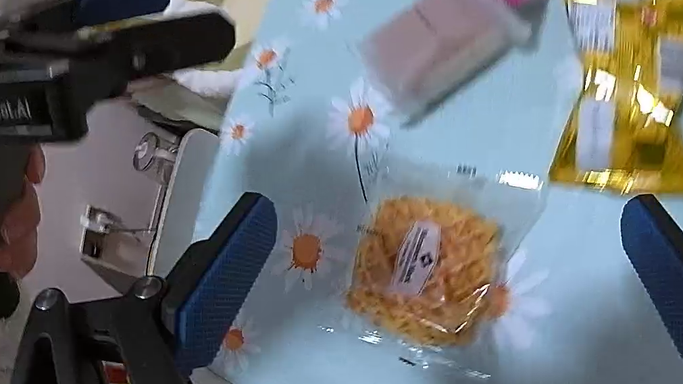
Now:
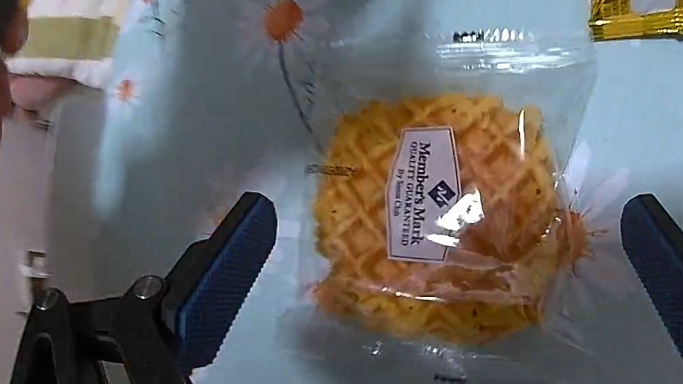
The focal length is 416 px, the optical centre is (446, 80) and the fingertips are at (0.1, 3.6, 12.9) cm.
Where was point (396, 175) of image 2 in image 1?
[405, 243]
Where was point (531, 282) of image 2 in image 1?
[461, 319]
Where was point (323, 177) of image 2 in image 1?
[366, 234]
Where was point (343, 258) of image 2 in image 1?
[366, 281]
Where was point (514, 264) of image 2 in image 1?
[454, 307]
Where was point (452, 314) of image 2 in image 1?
[416, 325]
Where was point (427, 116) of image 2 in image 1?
[431, 213]
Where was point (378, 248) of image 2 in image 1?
[386, 280]
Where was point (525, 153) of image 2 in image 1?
[479, 248]
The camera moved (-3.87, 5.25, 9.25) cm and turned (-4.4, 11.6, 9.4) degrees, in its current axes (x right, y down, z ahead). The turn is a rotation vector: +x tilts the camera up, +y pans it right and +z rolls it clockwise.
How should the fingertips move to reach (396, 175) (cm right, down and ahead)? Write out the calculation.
Match in image 1: (405, 243)
Lens distortion: small
Corrected for the turn = (405, 243) rotated by (4.4, -11.6, -9.4) degrees = (345, 224)
Disparity in x = 345 - 396 = -51 px
Pixels from centre = 345 - 446 = -101 px
Depth = (focal length × move right - pixels from centre × move ahead) / disparity = (416 × (-3.87) - (-101) × 9.25) / (-51) = (-1609.92 - (-934.25)) / (-51) = -675.67 / (-51) = 13.2 cm
Right of the camera = (x - centre x) × depth / focal length = (396 - 446) × 13.2 / 416 = -1.6 cm
Down from the camera = (y - centre y) × depth / focal length = (175 - 80) × 13.2 / 416 = 3.0 cm
Offset = (right, down, depth) - fingertips = (-1.6, 3.0, 13.2) - (0.1, 3.6, 12.9) = (-1.7, -0.6, 0.3) cm
Is that point where the fingertips would close? maybe
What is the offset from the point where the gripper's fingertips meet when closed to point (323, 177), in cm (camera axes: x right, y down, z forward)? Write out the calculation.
Match in image 1: (366, 234)
Lens distortion: too large to triangulate
Depth by eye ≈ 14.1 cm
Right of the camera ≈ -4.4 cm
Down from the camera ≈ 3.5 cm
Offset = (right, down, depth) - fingertips = (-4.4, 3.5, 14.1) - (0.1, 3.6, 12.9) = (-4.5, -0.1, 1.2) cm
Is that point where the fingertips would close? maybe
